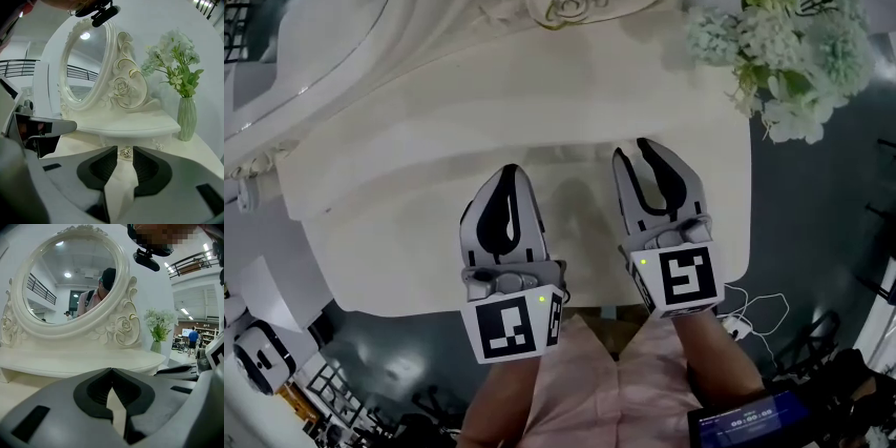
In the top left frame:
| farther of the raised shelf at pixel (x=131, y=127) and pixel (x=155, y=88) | pixel (x=155, y=88) |
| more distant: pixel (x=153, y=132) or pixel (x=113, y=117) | pixel (x=113, y=117) |
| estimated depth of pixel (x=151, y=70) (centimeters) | 11.0 |
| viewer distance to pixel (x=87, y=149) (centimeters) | 22.7 |
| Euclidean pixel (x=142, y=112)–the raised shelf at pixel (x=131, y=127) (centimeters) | 11.8 |
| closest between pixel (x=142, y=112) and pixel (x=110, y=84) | pixel (x=142, y=112) |
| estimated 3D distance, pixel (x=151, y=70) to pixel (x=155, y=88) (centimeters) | 13.5 |
